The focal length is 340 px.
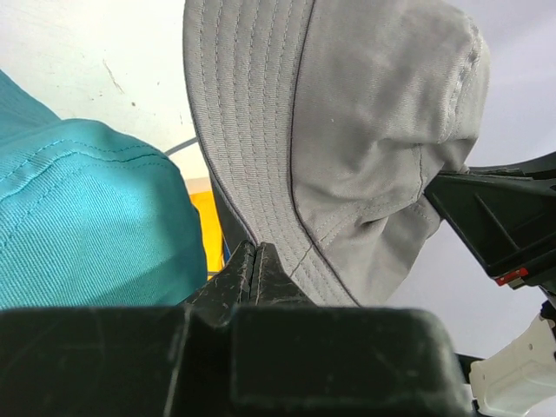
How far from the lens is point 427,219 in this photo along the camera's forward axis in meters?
0.231

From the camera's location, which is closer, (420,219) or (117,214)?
(117,214)

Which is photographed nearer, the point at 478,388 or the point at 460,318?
the point at 478,388

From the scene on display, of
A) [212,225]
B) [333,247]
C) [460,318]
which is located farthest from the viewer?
[460,318]

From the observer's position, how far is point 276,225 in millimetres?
162

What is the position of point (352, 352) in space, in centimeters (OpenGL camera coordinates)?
(0.8, -1.3, -3.2)

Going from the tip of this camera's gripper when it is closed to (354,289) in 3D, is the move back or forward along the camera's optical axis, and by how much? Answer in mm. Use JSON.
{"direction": "forward", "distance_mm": 49}

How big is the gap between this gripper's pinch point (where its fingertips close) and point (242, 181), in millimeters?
32

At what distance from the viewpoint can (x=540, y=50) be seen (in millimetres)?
642

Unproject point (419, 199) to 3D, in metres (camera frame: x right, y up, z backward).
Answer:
(0.098, 0.008, -0.226)

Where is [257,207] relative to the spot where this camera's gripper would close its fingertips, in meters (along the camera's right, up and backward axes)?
(-0.001, 0.019, -0.006)

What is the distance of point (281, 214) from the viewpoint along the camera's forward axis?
0.540 ft

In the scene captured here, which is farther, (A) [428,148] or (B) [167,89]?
(B) [167,89]

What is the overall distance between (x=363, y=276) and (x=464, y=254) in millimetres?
665

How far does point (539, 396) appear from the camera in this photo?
394mm

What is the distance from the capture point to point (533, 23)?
0.642 metres

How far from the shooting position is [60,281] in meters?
0.106

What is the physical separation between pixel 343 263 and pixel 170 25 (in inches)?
21.14

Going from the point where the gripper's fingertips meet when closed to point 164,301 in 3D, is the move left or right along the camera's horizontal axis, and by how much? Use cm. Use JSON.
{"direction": "left", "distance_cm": 4.0}

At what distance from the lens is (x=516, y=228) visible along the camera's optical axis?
0.226m

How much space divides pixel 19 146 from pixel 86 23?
38.2cm

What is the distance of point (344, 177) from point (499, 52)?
714mm

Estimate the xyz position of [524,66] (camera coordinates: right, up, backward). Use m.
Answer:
(0.492, 0.283, -0.656)

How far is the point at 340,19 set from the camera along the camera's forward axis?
0.539 feet

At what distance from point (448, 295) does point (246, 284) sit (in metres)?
0.818

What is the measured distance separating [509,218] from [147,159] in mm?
226

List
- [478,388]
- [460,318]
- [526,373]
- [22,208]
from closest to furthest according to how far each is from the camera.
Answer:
[22,208] → [526,373] → [478,388] → [460,318]
